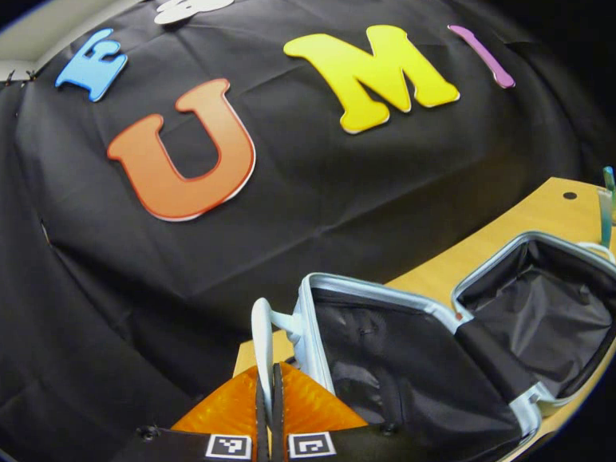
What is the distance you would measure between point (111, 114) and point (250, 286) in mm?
553

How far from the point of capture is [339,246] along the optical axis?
0.471 metres

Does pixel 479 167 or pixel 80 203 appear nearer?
pixel 80 203

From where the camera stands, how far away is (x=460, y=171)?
46.4 centimetres

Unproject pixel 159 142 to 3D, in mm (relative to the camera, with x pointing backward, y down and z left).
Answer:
(-413, -210, 284)

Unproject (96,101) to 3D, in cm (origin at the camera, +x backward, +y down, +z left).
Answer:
(-37.4, -39.0, 49.1)

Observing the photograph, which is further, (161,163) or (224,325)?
(224,325)

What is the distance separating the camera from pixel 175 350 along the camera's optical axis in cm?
46.6

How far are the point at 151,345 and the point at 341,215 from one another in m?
0.531

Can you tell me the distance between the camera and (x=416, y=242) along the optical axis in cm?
48.6

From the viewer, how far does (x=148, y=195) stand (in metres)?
0.423

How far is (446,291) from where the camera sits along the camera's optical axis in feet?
1.290

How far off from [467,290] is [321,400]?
324 mm

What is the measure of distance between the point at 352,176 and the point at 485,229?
1.198 feet

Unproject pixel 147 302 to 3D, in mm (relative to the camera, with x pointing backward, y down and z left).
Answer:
(-445, 172, 345)

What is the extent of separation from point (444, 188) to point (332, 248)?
0.280 meters

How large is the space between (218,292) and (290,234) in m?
0.193

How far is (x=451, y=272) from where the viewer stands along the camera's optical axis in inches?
17.09

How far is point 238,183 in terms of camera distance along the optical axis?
0.438m

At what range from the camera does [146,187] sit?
421 millimetres
